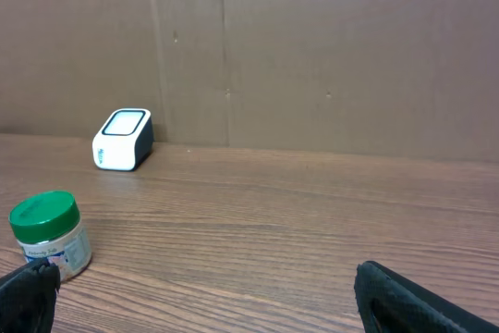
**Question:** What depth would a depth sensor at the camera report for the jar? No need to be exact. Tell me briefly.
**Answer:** The z-distance from the camera to the jar is 298mm.

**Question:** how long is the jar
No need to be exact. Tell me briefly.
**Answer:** Physically, the jar is about 100mm in length.

